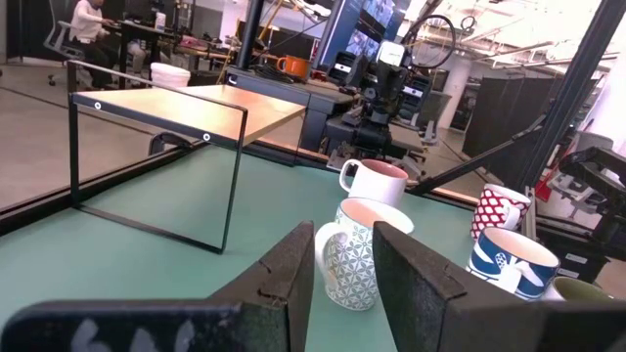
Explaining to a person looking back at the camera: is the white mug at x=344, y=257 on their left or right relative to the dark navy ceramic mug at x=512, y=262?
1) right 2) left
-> 1
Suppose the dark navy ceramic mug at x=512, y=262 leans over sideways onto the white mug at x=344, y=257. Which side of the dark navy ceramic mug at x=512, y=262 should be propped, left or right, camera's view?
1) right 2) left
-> 2
